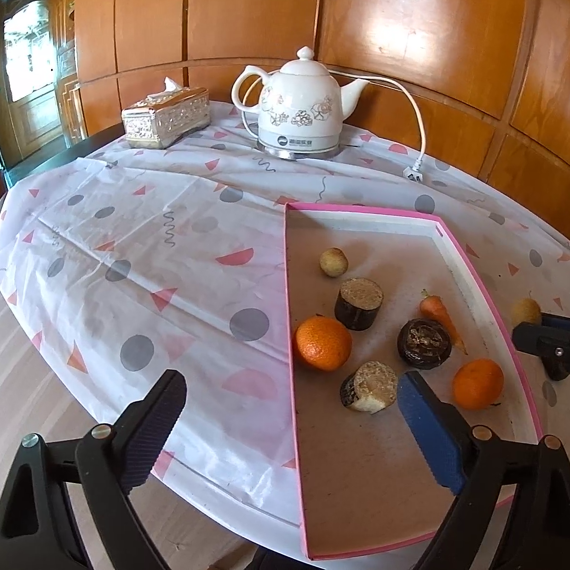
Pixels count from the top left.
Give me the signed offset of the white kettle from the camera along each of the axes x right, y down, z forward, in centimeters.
(1.7, -28.2, 37.3)
